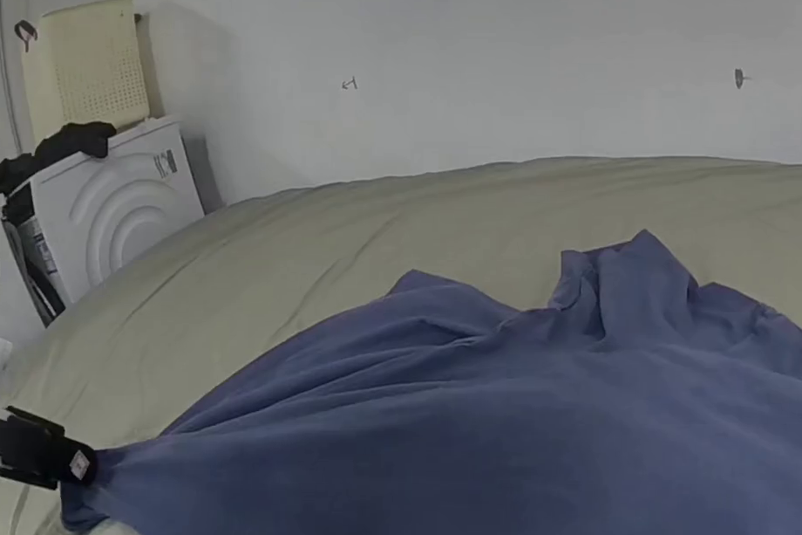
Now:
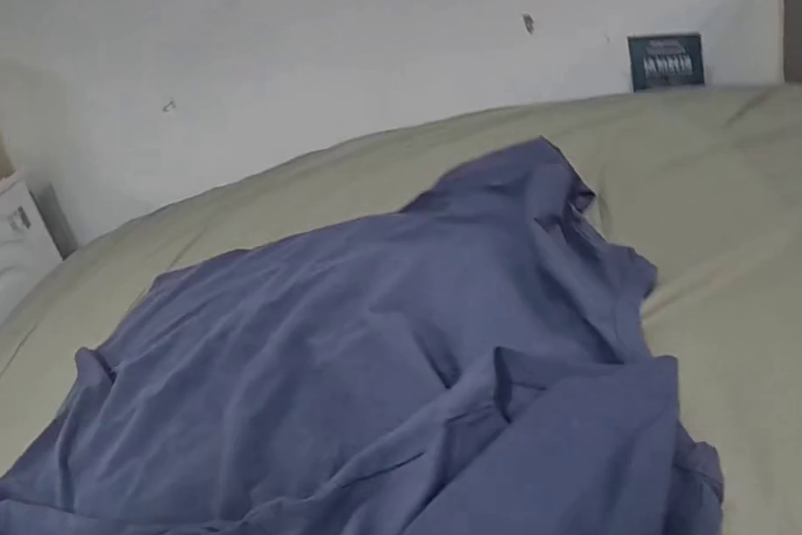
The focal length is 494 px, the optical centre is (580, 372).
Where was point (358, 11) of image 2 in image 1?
[569, 31]
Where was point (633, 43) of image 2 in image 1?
out of view
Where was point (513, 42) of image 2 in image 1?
[717, 92]
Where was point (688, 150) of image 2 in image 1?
out of view
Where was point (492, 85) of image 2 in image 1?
[694, 133]
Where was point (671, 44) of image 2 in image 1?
out of view
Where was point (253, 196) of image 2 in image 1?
[448, 195]
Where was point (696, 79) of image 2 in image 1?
out of view
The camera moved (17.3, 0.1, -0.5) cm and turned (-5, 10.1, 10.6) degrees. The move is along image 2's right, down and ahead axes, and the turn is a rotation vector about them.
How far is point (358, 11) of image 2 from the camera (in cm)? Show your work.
Same point in image 1: (569, 31)
Lens distortion: too large to triangulate
Depth ~ 86.6 cm
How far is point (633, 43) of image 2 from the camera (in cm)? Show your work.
Same point in image 1: out of view, so can't triangulate
Depth ~ 99.3 cm
